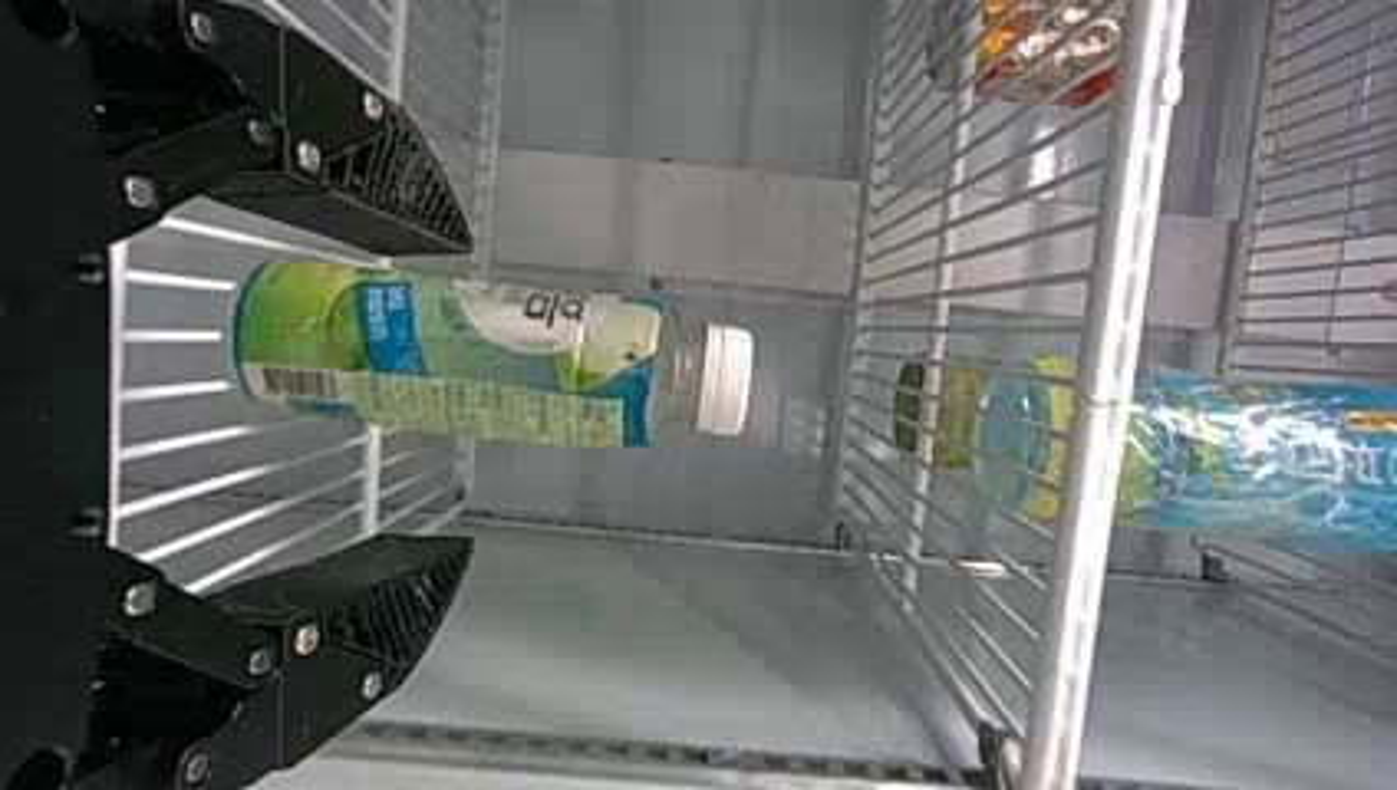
The bottle seen at (433, 353): how wide? Measure in m. Leave out the unit. 0.055
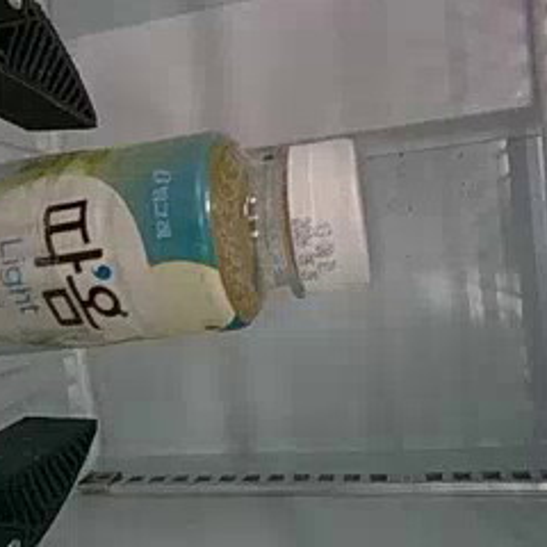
The white cap: how wide? Measure in m. Leave out the unit. 0.016
